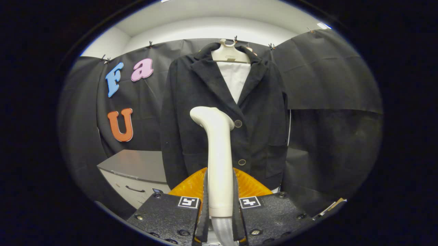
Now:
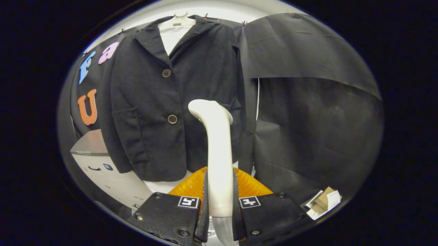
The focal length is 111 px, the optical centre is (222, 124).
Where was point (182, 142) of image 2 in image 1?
hidden
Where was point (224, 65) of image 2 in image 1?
[279, 113]
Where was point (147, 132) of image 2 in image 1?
hidden
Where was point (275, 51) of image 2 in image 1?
[306, 82]
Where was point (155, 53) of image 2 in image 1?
[224, 100]
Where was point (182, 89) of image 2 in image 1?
[249, 137]
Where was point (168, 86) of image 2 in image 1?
[239, 136]
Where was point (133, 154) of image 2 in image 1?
hidden
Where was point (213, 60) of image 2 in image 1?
[271, 109]
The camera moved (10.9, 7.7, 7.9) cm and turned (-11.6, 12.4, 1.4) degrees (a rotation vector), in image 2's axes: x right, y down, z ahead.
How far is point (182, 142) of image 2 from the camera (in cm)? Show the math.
Match in image 1: hidden, so can't triangulate
Depth ≈ 26.4 cm
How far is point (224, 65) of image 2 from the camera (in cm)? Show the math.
Match in image 1: (279, 113)
Lens distortion: too large to triangulate
Depth ≈ 27.3 cm
